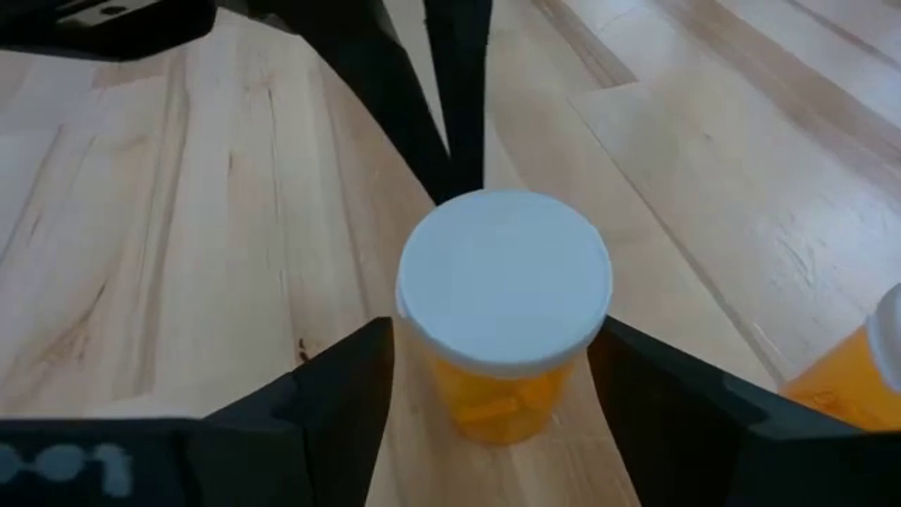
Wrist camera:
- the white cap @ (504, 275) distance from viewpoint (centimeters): 9
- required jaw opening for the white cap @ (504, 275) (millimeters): 43
